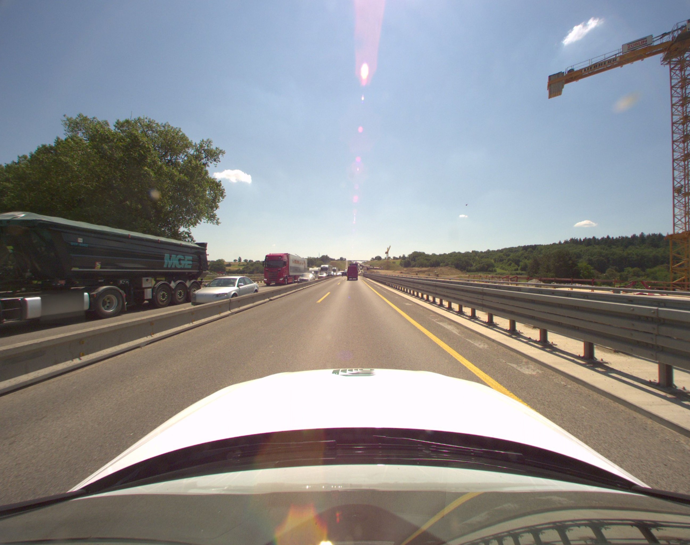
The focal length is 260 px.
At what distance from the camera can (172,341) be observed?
237 inches

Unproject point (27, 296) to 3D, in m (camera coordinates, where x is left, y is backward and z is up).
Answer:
(9.35, -7.49, -0.74)

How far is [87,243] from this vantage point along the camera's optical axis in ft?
28.0

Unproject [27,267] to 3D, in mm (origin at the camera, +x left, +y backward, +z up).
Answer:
(9812, -7847, 117)

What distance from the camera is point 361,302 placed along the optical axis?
1335 cm

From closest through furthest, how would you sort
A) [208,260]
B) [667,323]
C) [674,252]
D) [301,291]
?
1. [667,323]
2. [208,260]
3. [301,291]
4. [674,252]

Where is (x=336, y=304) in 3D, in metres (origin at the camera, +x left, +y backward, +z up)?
(0.62, -12.50, -1.61)

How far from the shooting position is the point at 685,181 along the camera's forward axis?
3473cm

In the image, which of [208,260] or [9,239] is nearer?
[9,239]

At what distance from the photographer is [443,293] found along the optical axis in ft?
33.1

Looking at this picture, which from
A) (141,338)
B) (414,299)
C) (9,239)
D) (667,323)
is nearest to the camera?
(667,323)

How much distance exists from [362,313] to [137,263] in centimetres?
936

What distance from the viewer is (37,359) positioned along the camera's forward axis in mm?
3732

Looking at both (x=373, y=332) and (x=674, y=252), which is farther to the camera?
(x=674, y=252)

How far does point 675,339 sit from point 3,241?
42.2ft

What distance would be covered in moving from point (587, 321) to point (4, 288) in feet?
41.1

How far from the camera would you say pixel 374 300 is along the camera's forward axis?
14340mm

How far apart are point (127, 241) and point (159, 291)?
2640 mm

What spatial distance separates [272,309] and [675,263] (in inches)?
2077

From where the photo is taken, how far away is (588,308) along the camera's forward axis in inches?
157

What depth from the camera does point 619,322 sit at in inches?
136

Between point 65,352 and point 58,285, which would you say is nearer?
point 65,352

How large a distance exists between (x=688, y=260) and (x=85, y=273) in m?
57.8
